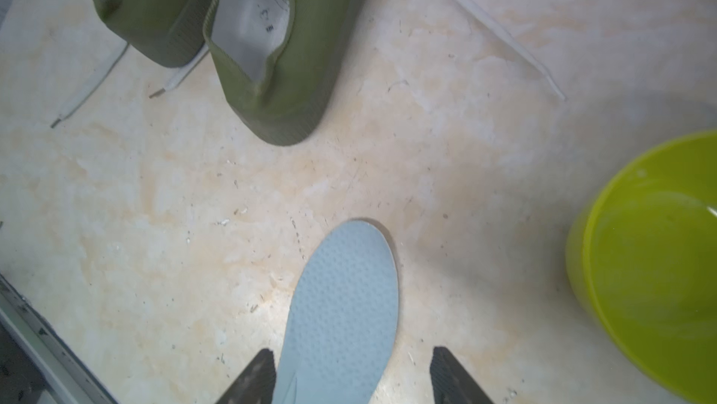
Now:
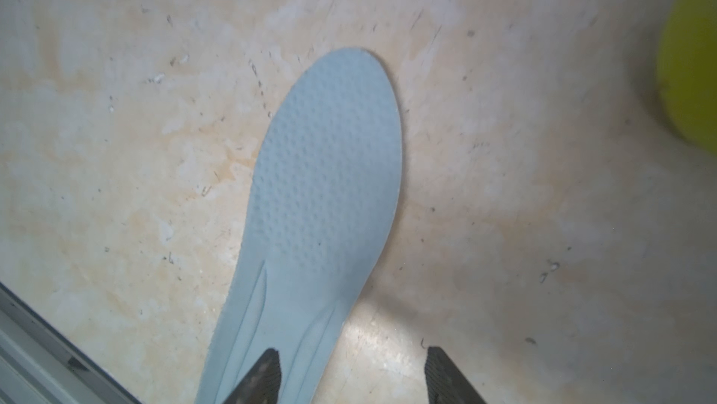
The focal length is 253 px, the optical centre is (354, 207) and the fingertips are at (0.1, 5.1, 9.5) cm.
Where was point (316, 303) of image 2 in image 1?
out of view
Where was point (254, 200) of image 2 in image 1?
[290, 323]
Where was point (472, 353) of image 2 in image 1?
out of view
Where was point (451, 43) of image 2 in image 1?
[432, 222]
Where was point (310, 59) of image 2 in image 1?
[334, 222]
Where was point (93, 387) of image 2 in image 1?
out of view
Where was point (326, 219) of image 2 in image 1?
[342, 342]
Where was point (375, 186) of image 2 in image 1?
[379, 320]
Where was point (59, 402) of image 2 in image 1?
out of view
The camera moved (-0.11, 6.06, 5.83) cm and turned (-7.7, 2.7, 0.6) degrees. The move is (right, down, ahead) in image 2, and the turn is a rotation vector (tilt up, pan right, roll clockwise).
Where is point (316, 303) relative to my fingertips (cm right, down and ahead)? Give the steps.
Same point in image 1: out of view, so can't triangulate
Depth ≈ 14.2 cm
Right of the camera ≈ -2.1 cm
Down from the camera ≈ 5.0 cm
Offset = (right, down, depth) − fingertips = (-2.1, 5.0, 14.2) − (0.1, 5.1, 9.5) = (-2.2, -0.1, 4.7) cm
Would closing now pinch that exact spot? no
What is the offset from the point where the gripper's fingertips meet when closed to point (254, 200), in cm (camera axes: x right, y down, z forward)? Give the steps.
Same point in image 1: (290, 323)
Lens distortion: small, but non-square pixels can throw off triangulation
Depth ≈ 14.7 cm
Right of the camera = (x − centre x) × depth / focal length = (254 − 354) × 14.7 / 253 = -5.8 cm
Down from the camera = (y − centre y) × depth / focal length = (200 − 207) × 14.7 / 253 = -0.4 cm
Offset = (right, down, depth) − fingertips = (-5.8, -0.4, 14.7) − (0.1, 5.1, 9.5) = (-5.9, -5.5, 5.2) cm
Would closing now pinch that exact spot? no
